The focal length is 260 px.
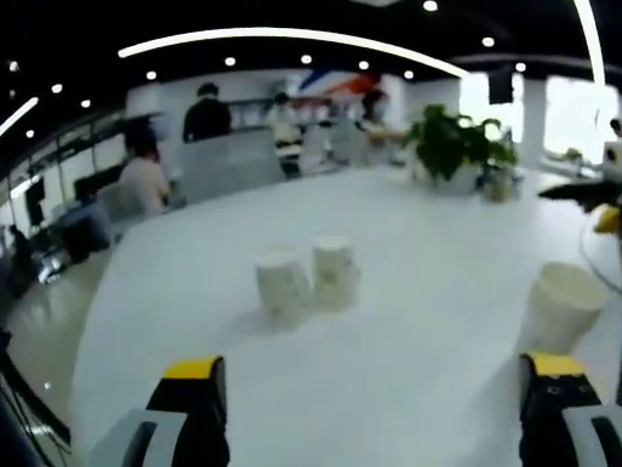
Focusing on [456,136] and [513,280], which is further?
[456,136]

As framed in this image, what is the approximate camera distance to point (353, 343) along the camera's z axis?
0.256 metres

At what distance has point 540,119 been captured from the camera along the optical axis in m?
3.224

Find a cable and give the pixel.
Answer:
[599, 273]

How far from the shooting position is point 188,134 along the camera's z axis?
2.124 meters

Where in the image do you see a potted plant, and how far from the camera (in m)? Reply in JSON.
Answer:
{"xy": [449, 144], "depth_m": 0.664}

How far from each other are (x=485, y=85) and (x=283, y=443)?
6.520 m

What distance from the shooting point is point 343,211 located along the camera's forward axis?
66.9 centimetres

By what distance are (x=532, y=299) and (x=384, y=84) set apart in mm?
6906

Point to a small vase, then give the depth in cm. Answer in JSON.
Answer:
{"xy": [500, 181], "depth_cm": 64.3}

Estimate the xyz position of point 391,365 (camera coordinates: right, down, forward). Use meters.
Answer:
(0.073, 0.129, 0.219)

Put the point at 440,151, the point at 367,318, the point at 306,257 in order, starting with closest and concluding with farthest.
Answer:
1. the point at 367,318
2. the point at 306,257
3. the point at 440,151

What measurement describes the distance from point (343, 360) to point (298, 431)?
89mm

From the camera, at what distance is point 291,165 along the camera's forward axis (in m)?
2.753

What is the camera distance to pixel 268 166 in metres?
1.145

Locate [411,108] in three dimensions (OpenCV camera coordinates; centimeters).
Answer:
(262.0, -353.9, 620.4)

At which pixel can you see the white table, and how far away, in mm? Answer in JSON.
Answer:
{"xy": [412, 229], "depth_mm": 517}

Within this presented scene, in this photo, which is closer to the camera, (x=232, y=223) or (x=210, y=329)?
(x=210, y=329)

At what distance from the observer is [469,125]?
24.75 inches

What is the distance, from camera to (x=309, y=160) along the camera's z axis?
2.801 m

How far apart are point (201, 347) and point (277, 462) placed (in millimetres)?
171
